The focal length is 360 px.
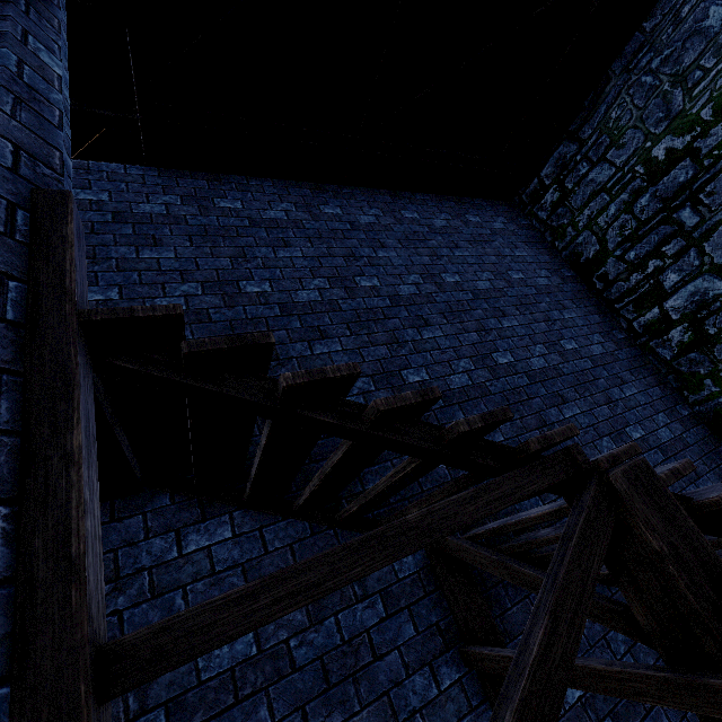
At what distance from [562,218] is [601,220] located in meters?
0.77

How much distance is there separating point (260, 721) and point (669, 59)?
30.2ft

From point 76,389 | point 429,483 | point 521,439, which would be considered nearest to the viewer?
point 76,389

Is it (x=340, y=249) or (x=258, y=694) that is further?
(x=340, y=249)

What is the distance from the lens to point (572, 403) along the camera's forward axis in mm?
4891

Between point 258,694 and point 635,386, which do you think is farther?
point 635,386

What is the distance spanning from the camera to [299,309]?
13.8 ft

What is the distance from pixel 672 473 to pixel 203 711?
300 cm

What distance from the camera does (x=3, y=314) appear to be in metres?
1.12

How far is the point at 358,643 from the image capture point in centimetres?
262

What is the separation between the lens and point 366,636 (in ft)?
8.73

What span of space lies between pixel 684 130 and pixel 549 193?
216 centimetres

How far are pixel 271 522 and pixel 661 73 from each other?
8267mm

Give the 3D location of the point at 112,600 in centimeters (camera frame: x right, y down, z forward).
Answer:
(-160, 154, 232)

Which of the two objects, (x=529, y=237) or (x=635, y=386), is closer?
(x=635, y=386)

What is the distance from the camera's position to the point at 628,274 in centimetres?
632

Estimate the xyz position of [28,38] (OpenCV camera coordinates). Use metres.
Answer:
(-1.82, -1.77, 1.98)

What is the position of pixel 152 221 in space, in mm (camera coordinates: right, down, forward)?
(-2421, -1621, 4199)

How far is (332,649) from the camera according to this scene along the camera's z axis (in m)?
2.55

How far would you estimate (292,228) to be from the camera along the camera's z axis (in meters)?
4.97

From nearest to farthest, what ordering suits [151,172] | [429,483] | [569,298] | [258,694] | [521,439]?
[258,694] < [429,483] < [521,439] < [151,172] < [569,298]

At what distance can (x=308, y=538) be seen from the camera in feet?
9.50

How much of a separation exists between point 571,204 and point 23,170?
8.09 meters
